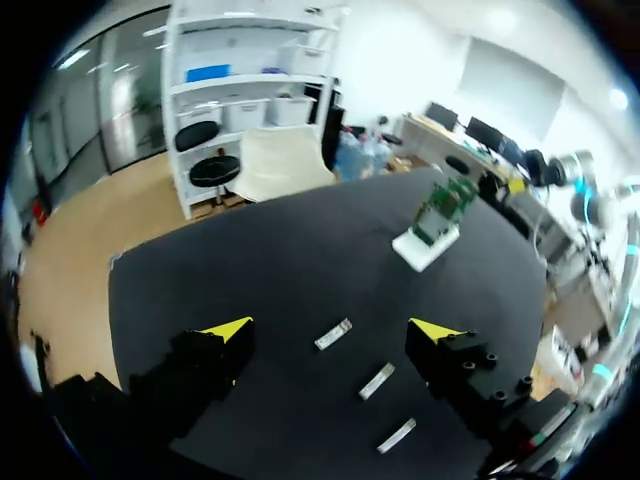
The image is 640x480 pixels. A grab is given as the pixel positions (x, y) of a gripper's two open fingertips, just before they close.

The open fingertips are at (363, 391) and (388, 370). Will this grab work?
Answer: No

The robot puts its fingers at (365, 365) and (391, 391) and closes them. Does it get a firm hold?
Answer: Yes

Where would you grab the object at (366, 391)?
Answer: [[367, 371], [386, 389]]

